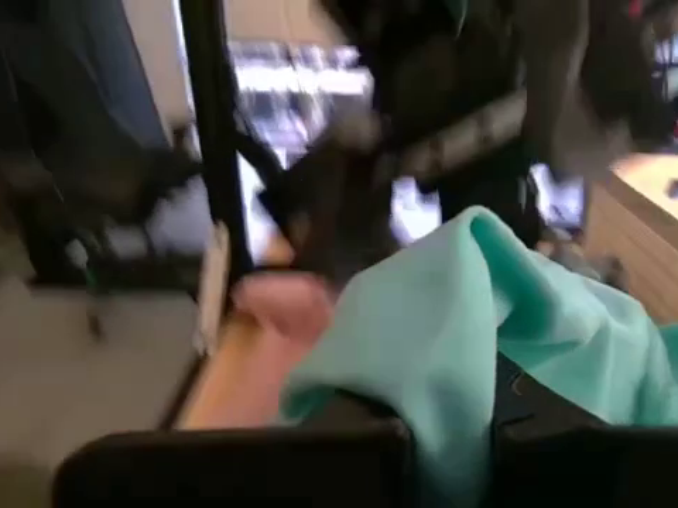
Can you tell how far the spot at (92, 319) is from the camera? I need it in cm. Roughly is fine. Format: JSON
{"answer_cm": 200}

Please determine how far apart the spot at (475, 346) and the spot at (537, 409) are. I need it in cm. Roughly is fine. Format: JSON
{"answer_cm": 2}

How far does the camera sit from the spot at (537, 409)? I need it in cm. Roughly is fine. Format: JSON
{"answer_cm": 6}

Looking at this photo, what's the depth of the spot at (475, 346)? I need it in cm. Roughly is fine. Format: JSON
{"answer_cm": 8}

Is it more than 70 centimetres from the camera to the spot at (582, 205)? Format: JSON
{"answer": false}

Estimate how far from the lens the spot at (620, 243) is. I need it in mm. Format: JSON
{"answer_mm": 448}

